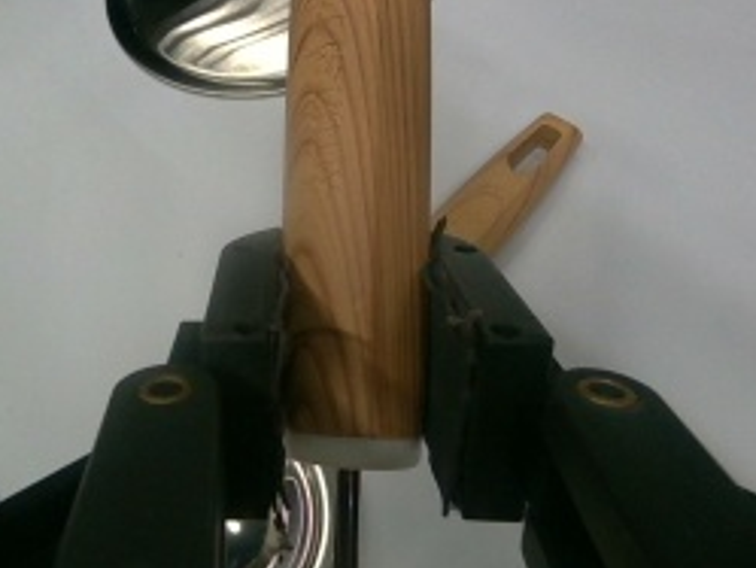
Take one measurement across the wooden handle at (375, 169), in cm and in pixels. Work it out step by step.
Actual size ~ 2.2 cm
Opposite edges: (287, 168), (429, 170)
Apparent size = sqrt((429 - 287)**2 + (170 - 168)**2) = 142 px
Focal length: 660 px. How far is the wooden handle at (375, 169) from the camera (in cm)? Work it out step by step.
Distance from the camera = focal length * actual size / apparent size = 660 * 2.2 / 142 = 10.2 cm
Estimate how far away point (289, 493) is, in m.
0.18
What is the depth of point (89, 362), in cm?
22.3
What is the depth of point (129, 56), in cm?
27.7
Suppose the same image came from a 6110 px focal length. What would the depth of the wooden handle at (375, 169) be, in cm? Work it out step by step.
Distance from the camera = focal length * actual size / apparent size = 6110 * 2.2 / 142 = 94.7 cm
